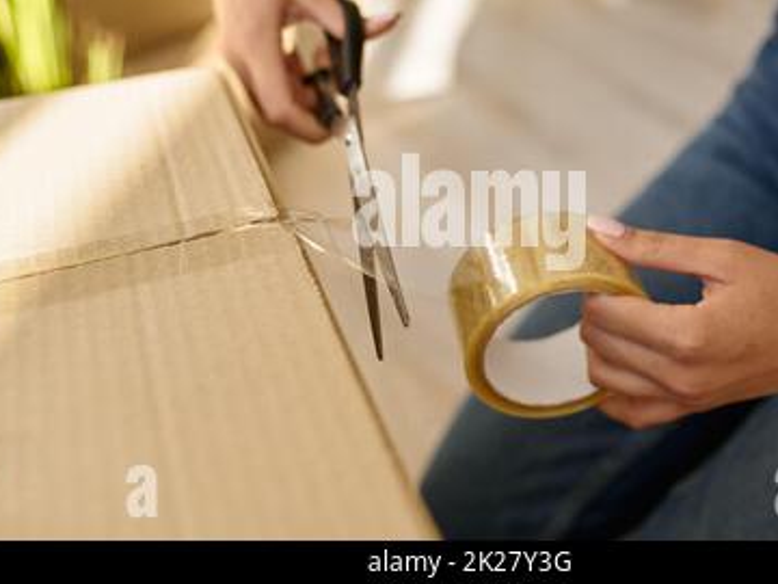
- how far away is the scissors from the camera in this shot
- 75.7 cm.
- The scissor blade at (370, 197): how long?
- 11.2 cm.
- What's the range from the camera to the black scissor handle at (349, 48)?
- 79.7 cm.
